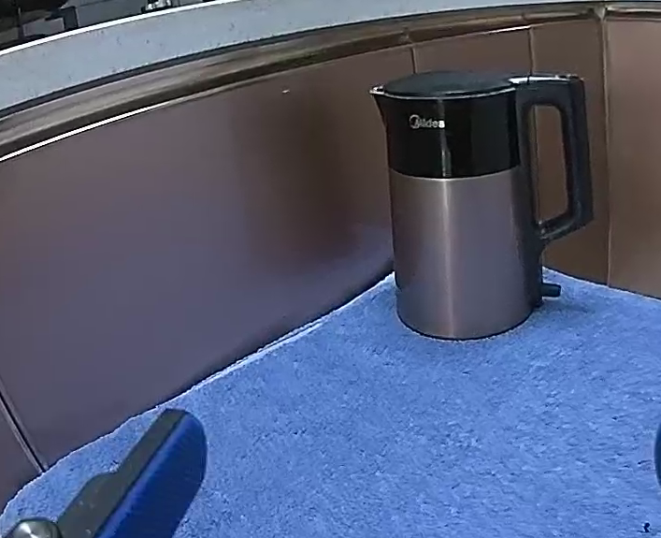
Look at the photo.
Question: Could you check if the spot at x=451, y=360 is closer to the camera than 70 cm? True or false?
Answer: true

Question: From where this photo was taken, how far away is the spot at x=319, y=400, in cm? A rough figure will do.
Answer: The camera is 50 cm from the spot at x=319, y=400.

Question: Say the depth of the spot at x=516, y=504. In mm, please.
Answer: Roughly 348 mm.

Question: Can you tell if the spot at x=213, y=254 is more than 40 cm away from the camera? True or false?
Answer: true

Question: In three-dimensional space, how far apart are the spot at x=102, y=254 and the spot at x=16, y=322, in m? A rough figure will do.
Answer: Just about 0.10 m.

